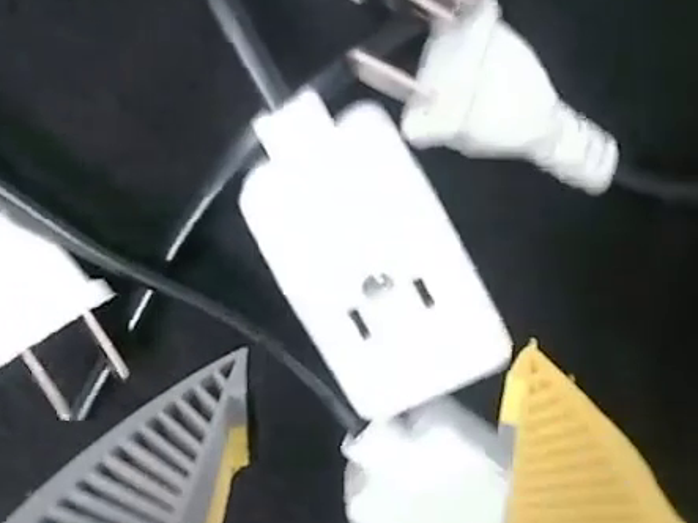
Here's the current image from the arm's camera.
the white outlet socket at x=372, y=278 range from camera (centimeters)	11.7
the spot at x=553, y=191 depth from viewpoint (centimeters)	13.8
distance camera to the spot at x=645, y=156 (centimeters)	13.7
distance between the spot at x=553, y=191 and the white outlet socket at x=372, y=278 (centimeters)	4.4
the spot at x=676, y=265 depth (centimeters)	14.4
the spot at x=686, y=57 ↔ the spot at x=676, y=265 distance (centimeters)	4.0
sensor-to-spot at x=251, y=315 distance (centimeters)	14.7
